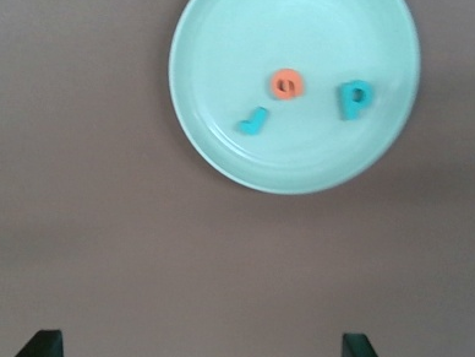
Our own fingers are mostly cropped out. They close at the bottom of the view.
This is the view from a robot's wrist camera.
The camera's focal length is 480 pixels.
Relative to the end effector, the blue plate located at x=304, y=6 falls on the right.
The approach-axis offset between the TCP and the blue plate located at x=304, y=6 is 235 mm.
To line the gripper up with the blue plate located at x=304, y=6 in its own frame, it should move 66 mm right and 165 mm up.
